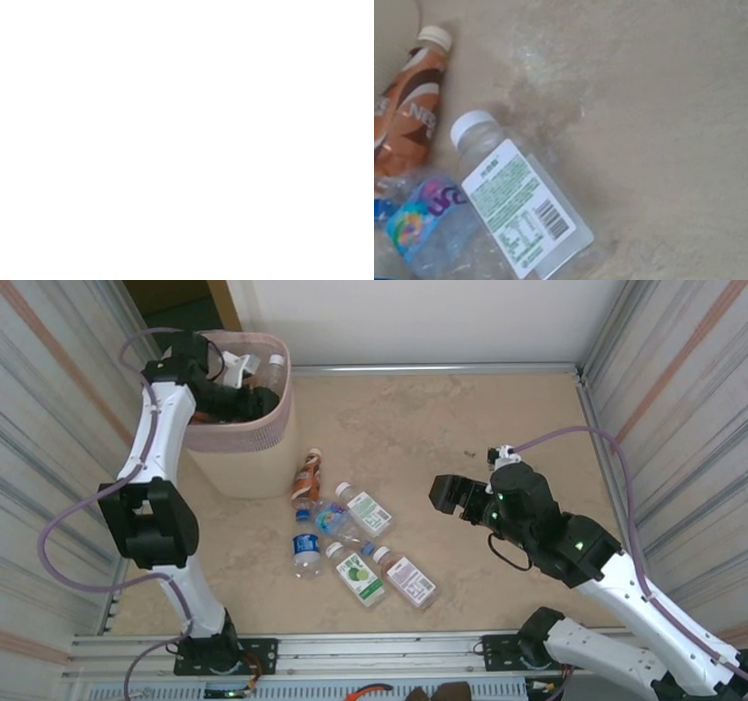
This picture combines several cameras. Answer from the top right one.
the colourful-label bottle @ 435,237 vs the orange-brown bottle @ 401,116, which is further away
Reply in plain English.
Given the colourful-label bottle @ 435,237 and the orange-brown bottle @ 401,116, the farther one from the lens is the orange-brown bottle.

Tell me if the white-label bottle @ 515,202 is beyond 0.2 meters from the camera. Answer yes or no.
Yes

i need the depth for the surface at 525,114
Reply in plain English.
From the look of it, the surface at 525,114 is 0.443 meters from the camera.

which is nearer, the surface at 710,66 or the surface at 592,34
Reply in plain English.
For the surface at 710,66 versus the surface at 592,34, closer to the camera is the surface at 710,66.

